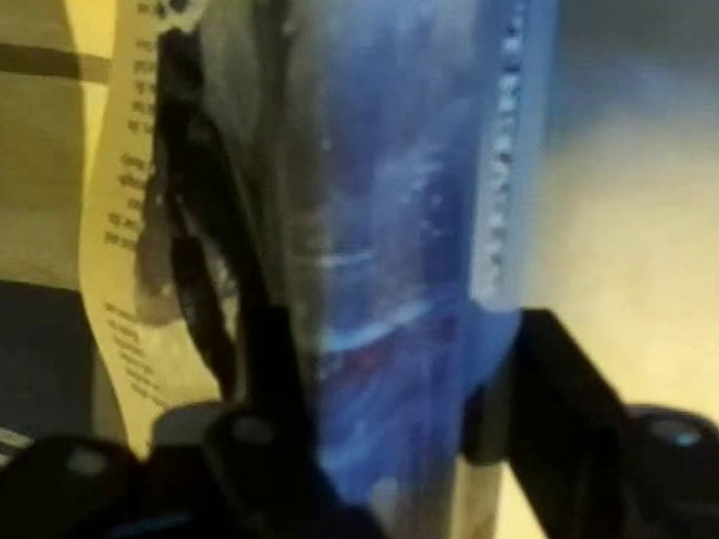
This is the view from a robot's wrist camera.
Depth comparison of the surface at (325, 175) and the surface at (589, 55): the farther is the surface at (589, 55).
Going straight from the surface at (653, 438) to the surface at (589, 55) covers 17 cm.
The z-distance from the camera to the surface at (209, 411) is 14 cm.
